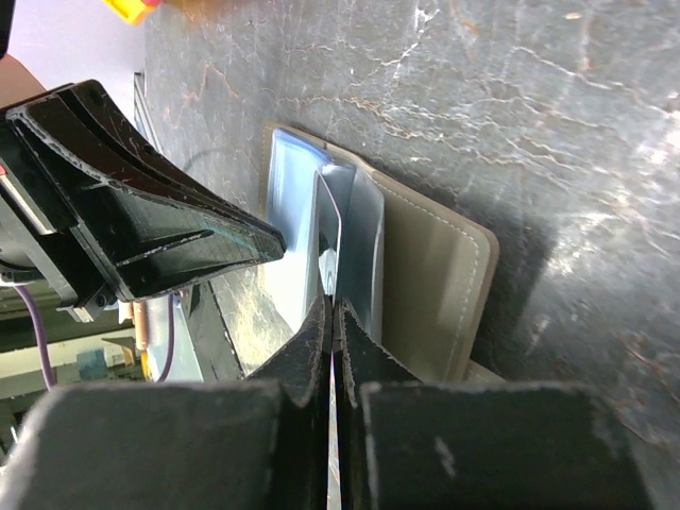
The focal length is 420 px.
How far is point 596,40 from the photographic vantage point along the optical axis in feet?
0.287

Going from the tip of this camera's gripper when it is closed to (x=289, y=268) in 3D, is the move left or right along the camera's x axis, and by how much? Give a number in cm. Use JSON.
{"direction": "left", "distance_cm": 2.2}

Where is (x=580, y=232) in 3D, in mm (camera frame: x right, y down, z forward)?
(56, -6, 95)

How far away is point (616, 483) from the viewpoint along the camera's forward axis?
3.0cm

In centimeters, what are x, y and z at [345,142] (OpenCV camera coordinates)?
(0.3, -4.7, 17.1)

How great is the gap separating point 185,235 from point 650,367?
0.608 ft

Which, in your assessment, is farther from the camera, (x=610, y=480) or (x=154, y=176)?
(x=154, y=176)

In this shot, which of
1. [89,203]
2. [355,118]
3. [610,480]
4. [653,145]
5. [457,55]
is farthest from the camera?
[89,203]

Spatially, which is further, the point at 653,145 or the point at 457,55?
the point at 457,55

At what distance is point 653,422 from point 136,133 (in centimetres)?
22.5

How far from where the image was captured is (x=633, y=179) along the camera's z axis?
85 millimetres

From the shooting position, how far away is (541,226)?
103mm

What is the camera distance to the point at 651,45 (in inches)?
3.14

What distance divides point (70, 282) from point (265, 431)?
198 mm

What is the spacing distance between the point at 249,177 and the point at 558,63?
8.13 inches

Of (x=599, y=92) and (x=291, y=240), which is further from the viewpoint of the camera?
(x=291, y=240)

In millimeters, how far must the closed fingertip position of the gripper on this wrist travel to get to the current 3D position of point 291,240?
63

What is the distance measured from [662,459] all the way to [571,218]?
5.4 centimetres

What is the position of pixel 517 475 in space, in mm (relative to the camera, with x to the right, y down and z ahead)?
(13, 16, 30)

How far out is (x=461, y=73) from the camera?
118 millimetres

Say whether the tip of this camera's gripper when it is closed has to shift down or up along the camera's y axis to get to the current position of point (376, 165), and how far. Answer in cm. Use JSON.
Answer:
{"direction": "up", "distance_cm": 5.2}

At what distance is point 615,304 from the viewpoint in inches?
3.57

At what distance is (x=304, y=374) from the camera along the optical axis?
0.267 feet

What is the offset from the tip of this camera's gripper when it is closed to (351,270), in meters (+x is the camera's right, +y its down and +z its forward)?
(0.007, -0.013, 0.002)

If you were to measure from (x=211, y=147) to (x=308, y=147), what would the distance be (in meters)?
0.179

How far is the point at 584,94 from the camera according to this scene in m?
0.091

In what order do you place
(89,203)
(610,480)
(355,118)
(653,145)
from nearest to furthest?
(610,480) < (653,145) < (355,118) < (89,203)
